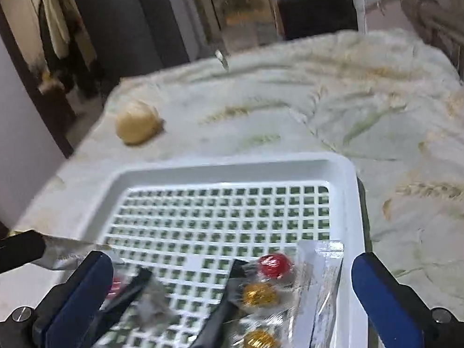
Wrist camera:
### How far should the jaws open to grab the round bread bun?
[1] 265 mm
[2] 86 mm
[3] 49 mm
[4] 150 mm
2

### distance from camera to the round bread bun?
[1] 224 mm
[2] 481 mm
2

